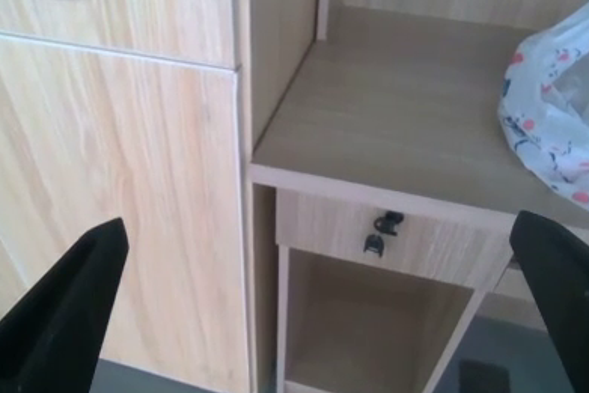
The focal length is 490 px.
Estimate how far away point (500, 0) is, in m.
0.771
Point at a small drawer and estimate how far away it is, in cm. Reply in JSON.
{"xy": [440, 250], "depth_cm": 60.6}
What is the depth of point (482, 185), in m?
0.556
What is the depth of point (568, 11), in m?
0.757
